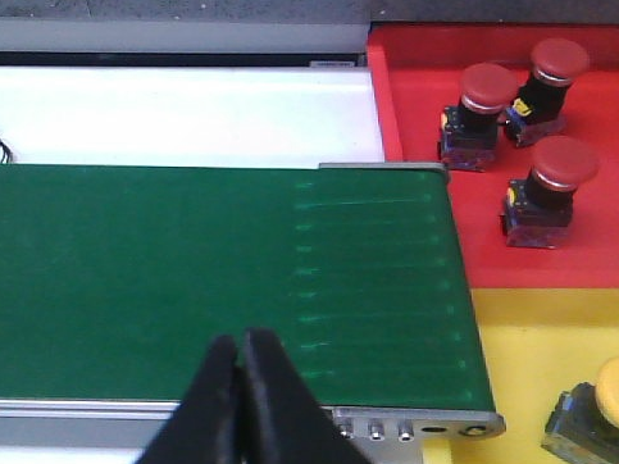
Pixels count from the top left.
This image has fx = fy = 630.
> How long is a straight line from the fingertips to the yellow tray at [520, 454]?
Measured at the fingertips, my distance to the yellow tray at [520, 454] is 297 mm.
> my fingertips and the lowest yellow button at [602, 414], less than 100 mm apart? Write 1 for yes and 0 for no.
0
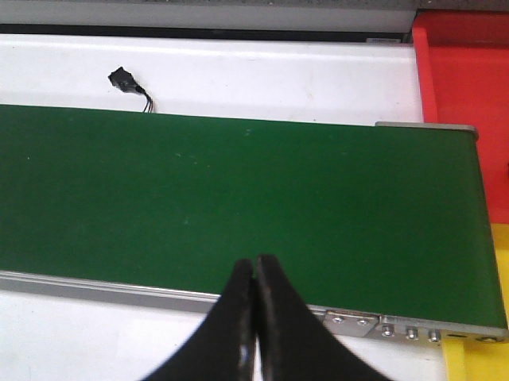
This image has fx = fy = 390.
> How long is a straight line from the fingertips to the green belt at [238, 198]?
Measured at the fingertips, my distance to the green belt at [238, 198] is 177 mm.
